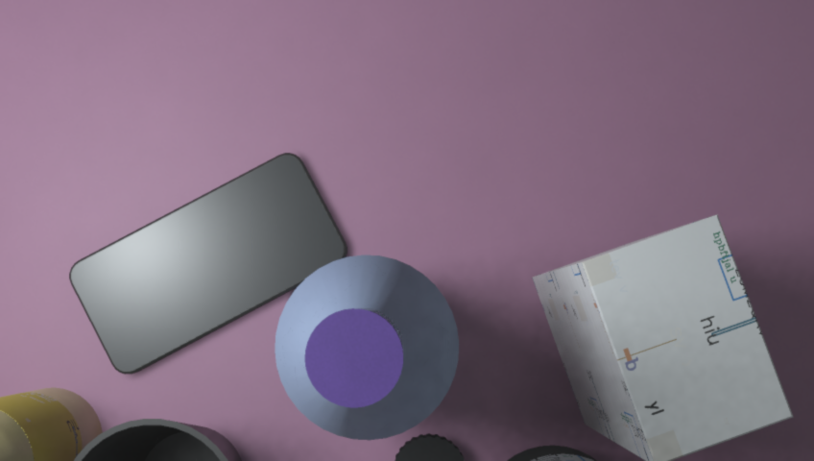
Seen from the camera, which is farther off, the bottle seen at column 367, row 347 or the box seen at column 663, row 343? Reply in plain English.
The box is more distant.

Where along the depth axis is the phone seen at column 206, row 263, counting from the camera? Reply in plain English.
0.617 m from the camera.

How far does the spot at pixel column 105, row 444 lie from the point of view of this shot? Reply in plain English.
It's 0.529 m away.

